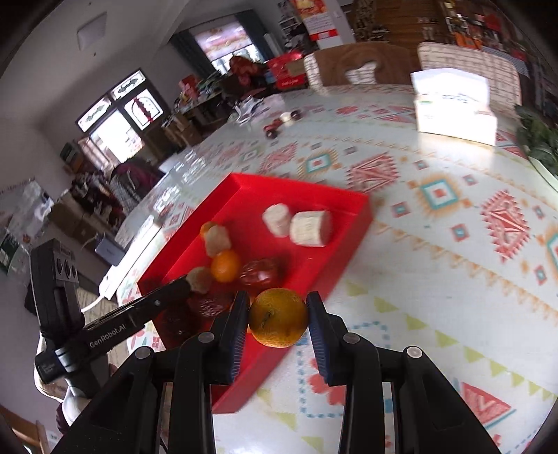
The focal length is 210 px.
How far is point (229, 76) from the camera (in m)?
2.665
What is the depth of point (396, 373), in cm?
5.9
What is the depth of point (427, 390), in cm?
4.5
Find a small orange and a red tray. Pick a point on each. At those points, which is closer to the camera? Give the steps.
Small orange: pixel (225, 265), depth: about 21.6 cm
Red tray: pixel (237, 204), depth: about 32.5 cm
Depths: 21.6 < 32.5
Closer: small orange
